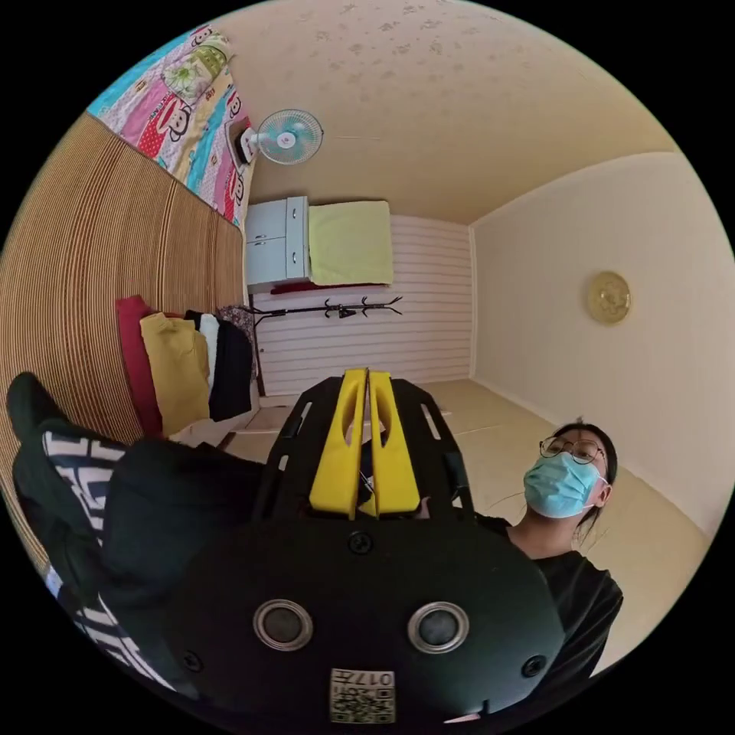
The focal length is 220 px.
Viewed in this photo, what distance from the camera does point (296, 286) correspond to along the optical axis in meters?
2.153

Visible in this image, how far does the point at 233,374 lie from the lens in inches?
28.40

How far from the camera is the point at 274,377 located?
100.84 inches

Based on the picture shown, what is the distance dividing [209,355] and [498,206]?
341.7cm

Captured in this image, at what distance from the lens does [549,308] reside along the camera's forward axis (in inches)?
71.37

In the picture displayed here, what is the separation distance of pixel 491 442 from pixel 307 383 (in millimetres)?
2180

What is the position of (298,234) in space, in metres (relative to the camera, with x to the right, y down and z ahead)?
(-0.754, -1.431, 1.837)

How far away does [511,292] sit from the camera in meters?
2.308

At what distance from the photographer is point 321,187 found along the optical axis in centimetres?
164.7

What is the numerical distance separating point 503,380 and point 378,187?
2824 millimetres

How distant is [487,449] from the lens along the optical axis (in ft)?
5.388

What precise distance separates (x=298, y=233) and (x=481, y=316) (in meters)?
2.685

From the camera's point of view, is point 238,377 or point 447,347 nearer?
point 238,377

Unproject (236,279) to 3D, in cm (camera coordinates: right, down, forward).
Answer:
(-73.7, -52.3, 95.9)

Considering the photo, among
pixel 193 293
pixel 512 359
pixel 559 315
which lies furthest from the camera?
pixel 512 359

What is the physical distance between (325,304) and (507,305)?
91.36 inches

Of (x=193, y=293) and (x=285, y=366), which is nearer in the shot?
(x=193, y=293)

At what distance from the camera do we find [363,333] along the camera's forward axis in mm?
2676

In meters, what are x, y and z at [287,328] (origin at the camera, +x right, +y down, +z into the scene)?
(-1.027, -0.572, 2.426)

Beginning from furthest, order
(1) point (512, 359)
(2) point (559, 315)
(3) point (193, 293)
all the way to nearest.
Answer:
(1) point (512, 359)
(2) point (559, 315)
(3) point (193, 293)

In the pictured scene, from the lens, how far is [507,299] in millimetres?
2395

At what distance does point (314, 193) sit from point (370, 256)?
0.957 meters

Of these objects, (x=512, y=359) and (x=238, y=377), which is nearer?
(x=238, y=377)
